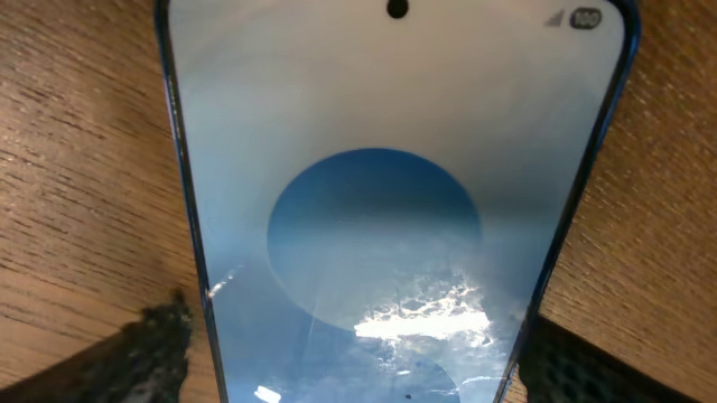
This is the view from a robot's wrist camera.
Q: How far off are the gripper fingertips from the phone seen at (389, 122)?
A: The gap is 5.7 centimetres.
